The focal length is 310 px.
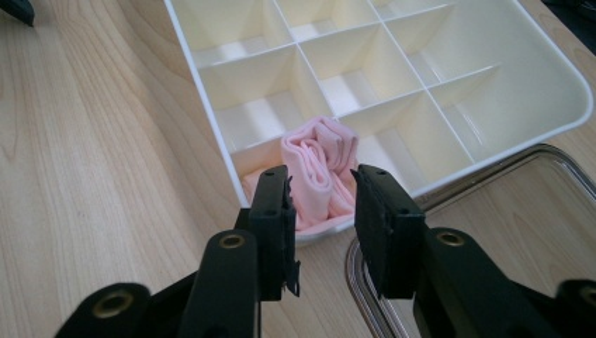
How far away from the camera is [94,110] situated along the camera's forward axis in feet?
0.700

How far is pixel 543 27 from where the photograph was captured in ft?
0.966

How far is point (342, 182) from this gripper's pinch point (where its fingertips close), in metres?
0.062

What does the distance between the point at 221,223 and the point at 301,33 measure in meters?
0.170

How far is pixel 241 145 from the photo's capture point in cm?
21.5

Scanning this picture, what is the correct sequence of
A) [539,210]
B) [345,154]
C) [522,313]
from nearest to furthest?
1. [522,313]
2. [345,154]
3. [539,210]

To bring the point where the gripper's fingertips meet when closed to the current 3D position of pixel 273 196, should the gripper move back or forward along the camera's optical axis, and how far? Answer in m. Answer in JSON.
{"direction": "back", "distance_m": 0.031}

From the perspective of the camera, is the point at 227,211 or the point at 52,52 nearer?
the point at 227,211

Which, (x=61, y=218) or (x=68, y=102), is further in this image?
(x=68, y=102)

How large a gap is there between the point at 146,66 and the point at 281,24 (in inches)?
4.26

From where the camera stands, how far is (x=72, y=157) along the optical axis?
0.655ft

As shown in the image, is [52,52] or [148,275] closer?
[148,275]

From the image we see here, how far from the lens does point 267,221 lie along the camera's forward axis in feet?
0.235

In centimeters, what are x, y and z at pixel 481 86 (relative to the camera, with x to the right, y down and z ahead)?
(13.6, -6.1, 22.5)

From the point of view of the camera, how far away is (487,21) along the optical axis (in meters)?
0.208

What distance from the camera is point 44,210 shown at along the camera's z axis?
0.609ft

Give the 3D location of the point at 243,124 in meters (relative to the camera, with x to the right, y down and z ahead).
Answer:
(-0.039, -0.032, 0.221)

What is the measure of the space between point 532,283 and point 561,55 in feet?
0.475

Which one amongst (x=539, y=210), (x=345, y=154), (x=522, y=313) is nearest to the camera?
(x=522, y=313)

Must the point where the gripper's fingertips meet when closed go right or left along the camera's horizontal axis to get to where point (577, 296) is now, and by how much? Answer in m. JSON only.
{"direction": "right", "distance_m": 0.041}

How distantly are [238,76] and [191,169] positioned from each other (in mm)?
69

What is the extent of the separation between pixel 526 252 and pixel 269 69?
0.709 feet

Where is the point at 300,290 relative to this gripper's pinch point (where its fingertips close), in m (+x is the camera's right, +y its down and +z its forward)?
(-0.007, 0.067, 0.073)

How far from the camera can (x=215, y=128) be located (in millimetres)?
134

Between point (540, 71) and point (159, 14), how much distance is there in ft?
0.918

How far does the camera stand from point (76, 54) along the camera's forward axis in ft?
0.749

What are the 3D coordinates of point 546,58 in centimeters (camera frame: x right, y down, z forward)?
(15.1, -6.7, 18.4)
